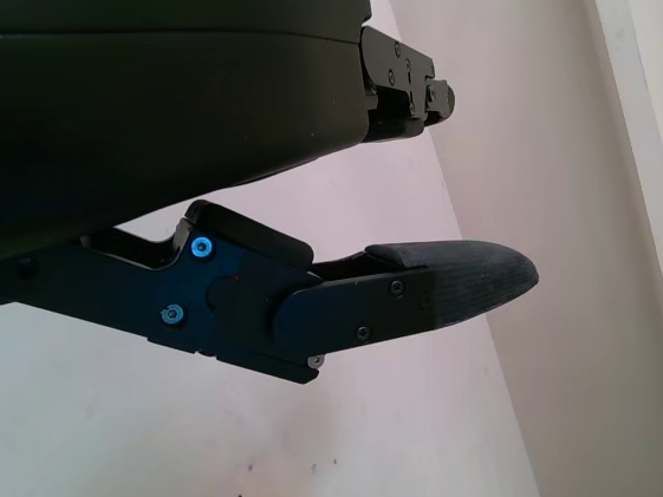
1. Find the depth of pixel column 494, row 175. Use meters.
0.529 meters.
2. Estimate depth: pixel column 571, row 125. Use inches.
18.6 inches.
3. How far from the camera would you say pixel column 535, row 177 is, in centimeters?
50.8 centimeters.
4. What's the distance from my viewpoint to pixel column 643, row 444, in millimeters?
556 millimeters.
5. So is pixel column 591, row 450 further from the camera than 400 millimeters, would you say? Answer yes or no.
Yes.
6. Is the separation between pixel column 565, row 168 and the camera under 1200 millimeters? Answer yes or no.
Yes.
